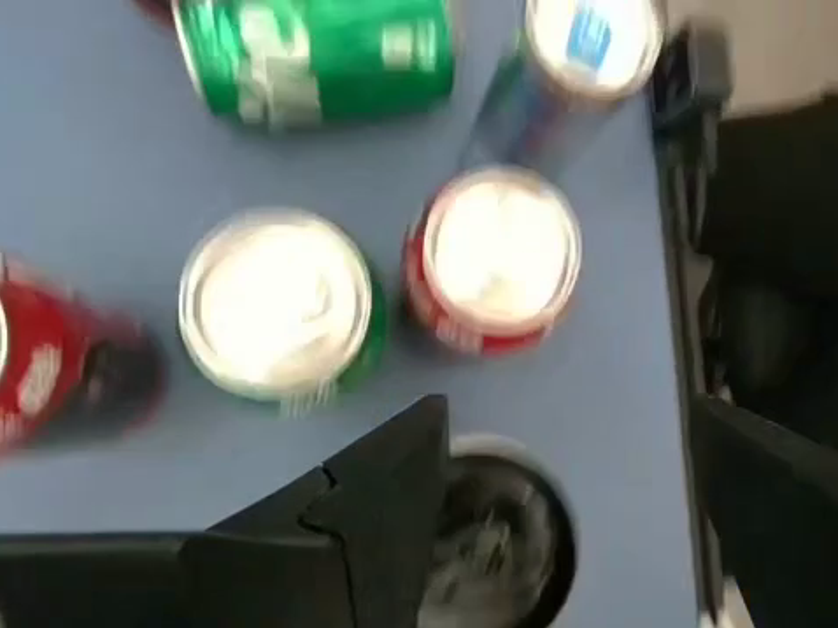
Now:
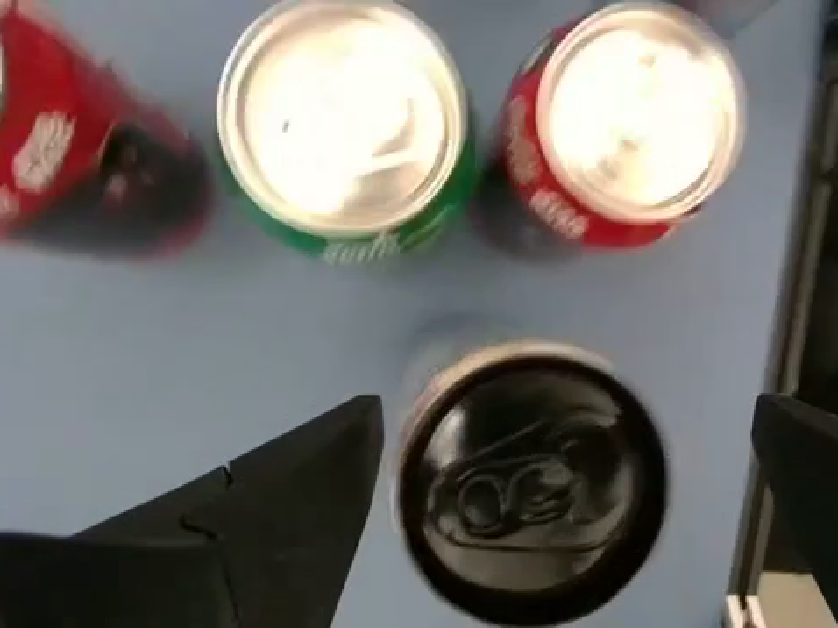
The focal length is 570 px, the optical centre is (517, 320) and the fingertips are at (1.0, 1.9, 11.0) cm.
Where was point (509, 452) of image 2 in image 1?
[452, 530]
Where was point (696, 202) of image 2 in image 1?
[564, 302]
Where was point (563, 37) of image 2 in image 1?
[434, 206]
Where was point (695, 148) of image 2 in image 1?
[550, 263]
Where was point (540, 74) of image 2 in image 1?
[423, 235]
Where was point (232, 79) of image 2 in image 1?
[188, 290]
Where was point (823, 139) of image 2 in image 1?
[676, 206]
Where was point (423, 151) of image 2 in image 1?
[342, 310]
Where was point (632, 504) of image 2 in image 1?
[553, 550]
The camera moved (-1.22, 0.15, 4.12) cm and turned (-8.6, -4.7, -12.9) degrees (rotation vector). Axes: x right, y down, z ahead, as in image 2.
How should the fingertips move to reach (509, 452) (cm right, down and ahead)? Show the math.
Same point in image 1: (452, 530)
Lens distortion: small
With the camera's turn undone = (452, 530) rotated by (8.6, 4.7, 12.9) degrees = (467, 423)
Parallax in x = 467 - 509 = -42 px
Pixels from centre = 467 - 517 = -50 px
Depth = (focal length * move right - pixels from centre * move ahead) / parallax = (570 * (-1.22) - (-50) * 4.12) / (-42) = (-695.4 - (-206)) / (-42) = -489.4 / (-42) = 11.7 cm
Right of the camera = (x - centre x) * depth / focal length = (509 - 517) * 11.7 / 570 = -0.2 cm
Down from the camera = (y - centre y) * depth / focal length = (452 - 320) * 11.7 / 570 = 2.7 cm
From the fingertips = (right, down, depth) - fingertips = (-0.2, 2.7, 11.7) - (1.0, 1.9, 11.0) = (-1.2, 0.8, 0.7) cm
Would closing now pinch that exact spot? yes
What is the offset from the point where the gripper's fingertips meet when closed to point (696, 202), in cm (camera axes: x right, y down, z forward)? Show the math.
Same point in image 1: (564, 302)
Lens distortion: small
With the camera's turn undone = (564, 302) rotated by (8.6, 4.7, 12.9) degrees = (625, 232)
Parallax in x = 625 - 696 = -71 px
Pixels from centre = 625 - 517 = 108 px
Depth = (focal length * move right - pixels from centre * move ahead) / parallax = (570 * (-1.22) - 108 * 4.12) / (-71) = (-695.4 - 444.96) / (-71) = -1140.36 / (-71) = 16.1 cm
Right of the camera = (x - centre x) * depth / focal length = (696 - 517) * 16.1 / 570 = 5.1 cm
Down from the camera = (y - centre y) * depth / focal length = (202 - 320) * 16.1 / 570 = -3.3 cm
From the fingertips = (right, down, depth) - fingertips = (5.1, -3.3, 16.1) - (1.0, 1.9, 11.0) = (4.1, -5.2, 5.1) cm
Would closing now pinch that exact spot? no
